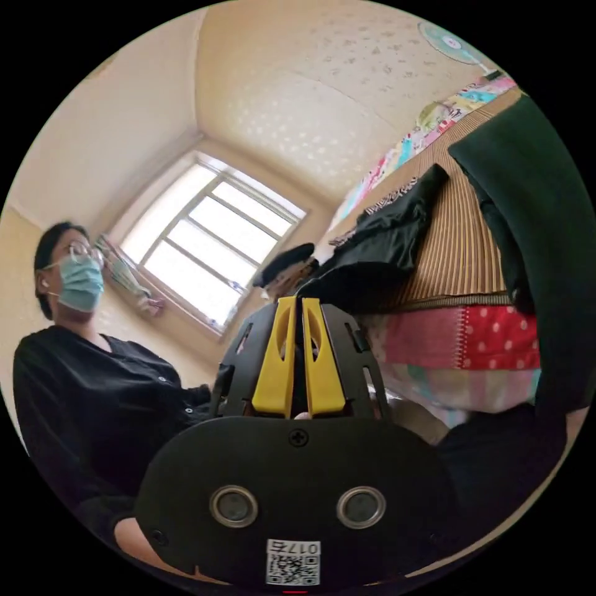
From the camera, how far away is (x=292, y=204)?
2.494m

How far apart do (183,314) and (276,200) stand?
2245 millimetres

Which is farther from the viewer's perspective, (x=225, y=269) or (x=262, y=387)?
(x=225, y=269)

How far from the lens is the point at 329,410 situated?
0.058 m

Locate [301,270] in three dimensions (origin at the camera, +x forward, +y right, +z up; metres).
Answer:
(1.080, 0.020, 0.214)

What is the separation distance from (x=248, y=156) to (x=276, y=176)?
62.8cm

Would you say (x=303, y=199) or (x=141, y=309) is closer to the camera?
(x=141, y=309)

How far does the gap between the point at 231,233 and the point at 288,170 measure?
1.337m

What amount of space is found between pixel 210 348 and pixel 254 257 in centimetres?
141.5

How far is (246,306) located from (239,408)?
2232mm

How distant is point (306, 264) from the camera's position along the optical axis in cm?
108.9

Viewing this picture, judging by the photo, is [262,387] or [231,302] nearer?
[262,387]

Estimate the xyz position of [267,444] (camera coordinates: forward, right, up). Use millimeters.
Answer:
(42, -9, -42)

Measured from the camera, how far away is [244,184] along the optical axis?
8.283 ft

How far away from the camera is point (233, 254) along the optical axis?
2.384 m

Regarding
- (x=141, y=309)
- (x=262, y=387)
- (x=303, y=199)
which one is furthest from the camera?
(x=303, y=199)

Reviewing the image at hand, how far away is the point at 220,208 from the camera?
2445 millimetres

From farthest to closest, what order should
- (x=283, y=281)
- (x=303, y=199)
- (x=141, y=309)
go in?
(x=303, y=199)
(x=141, y=309)
(x=283, y=281)

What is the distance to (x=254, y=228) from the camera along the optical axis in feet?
8.353

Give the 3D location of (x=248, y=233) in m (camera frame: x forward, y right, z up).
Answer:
(2.504, -0.778, 1.104)

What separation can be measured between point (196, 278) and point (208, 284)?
20.6cm

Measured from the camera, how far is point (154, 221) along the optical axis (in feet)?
6.910

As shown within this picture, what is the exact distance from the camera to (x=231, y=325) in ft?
6.913
